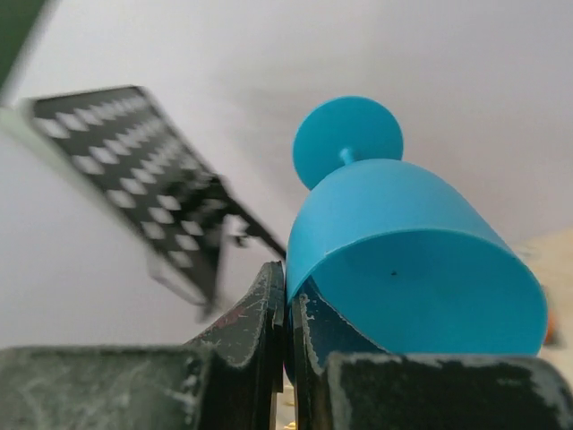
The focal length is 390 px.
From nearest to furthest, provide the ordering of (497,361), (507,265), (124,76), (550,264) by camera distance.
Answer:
(497,361), (507,265), (550,264), (124,76)

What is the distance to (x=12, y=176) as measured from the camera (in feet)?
3.017

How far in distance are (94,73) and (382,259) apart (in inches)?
32.39

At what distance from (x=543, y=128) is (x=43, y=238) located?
104.8cm

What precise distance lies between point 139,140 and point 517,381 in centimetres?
54.6

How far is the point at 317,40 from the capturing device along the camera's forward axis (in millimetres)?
646

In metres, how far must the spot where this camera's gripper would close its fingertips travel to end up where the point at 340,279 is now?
0.030

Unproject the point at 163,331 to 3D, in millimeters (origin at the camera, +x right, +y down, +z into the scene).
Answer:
(-321, 305, 1015)

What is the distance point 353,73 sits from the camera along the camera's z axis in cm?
66.4

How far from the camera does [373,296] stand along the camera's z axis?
0.165 m

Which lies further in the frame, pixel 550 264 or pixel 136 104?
pixel 550 264

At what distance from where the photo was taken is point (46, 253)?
895 mm

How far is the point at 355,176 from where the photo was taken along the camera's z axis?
0.148 m

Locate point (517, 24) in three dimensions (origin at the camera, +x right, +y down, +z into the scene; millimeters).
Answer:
(339, -280, 555)

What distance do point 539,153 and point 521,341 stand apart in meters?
0.659

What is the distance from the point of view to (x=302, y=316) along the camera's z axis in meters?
0.092

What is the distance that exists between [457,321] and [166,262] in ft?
1.045

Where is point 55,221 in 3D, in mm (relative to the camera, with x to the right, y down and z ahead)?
(-556, 16, 945)

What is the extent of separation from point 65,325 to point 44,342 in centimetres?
5.3

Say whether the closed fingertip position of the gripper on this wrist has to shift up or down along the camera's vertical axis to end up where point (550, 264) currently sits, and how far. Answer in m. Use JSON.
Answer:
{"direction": "down", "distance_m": 0.067}

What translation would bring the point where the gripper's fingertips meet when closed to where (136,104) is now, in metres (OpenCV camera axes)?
(-0.223, -0.186, 0.431)

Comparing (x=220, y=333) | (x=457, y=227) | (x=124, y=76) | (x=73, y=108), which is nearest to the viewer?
(x=220, y=333)

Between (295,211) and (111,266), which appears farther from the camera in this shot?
(111,266)

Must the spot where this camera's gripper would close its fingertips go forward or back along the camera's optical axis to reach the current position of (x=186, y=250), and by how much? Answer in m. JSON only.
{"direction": "forward", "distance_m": 0.300}

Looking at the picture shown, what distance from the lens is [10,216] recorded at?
878 mm

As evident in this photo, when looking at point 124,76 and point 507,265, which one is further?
point 124,76

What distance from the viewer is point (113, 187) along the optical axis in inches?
15.95
